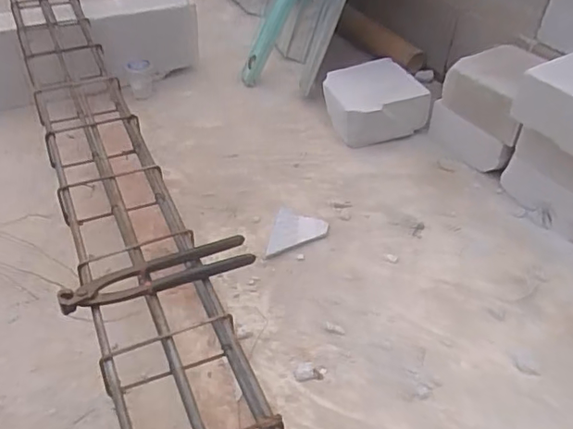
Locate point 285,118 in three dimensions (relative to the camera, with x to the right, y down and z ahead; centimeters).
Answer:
(-0.3, -26.4, 154.3)

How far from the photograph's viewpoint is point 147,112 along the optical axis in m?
1.552

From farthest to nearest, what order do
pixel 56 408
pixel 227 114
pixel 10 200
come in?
pixel 227 114
pixel 10 200
pixel 56 408

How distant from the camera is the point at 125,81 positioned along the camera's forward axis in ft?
5.362

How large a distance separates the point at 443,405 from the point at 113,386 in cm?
53.4

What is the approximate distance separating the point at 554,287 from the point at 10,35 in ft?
4.491

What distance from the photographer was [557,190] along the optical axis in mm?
1170

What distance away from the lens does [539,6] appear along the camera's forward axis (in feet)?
4.750

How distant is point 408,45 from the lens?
1.663 metres

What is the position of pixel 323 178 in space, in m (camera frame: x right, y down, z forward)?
(0.086, -0.084, 1.312)

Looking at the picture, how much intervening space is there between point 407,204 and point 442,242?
132mm

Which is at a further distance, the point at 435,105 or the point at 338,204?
the point at 435,105

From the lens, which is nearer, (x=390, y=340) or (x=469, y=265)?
(x=390, y=340)

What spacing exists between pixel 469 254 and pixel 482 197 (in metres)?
0.208

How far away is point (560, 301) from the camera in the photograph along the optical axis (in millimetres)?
1050

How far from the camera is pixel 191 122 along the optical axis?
1.534 meters

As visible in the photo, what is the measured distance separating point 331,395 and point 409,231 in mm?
436

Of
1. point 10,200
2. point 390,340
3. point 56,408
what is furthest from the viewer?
point 10,200

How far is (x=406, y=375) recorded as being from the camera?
36.41 inches

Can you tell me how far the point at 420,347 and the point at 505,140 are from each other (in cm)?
54.3

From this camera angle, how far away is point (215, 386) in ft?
2.950

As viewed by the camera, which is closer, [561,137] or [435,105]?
[561,137]

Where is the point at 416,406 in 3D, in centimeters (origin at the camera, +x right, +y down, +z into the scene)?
(20.0, 29.7, 88.7)
